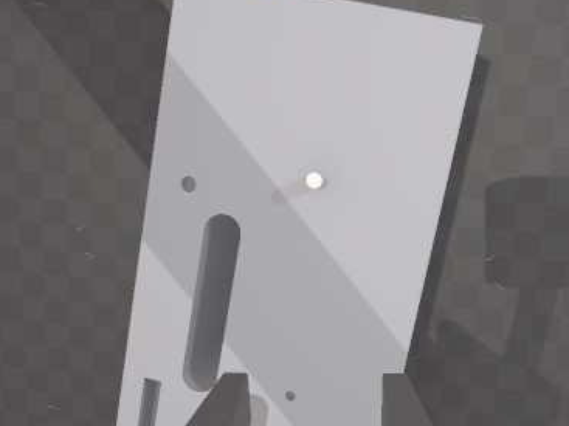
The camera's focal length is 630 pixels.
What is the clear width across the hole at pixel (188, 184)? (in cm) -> Approximately 0.6 centimetres.
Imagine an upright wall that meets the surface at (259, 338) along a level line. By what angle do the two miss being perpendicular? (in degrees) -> Approximately 0 deg.
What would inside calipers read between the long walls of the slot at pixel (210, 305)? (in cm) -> Approximately 1.4 centimetres.
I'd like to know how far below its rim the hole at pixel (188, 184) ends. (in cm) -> Approximately 0.4 centimetres.
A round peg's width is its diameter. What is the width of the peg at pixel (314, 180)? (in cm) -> Approximately 0.6 centimetres.
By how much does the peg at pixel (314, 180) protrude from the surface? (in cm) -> Approximately 0.8 centimetres.
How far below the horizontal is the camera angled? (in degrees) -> Approximately 77 deg.
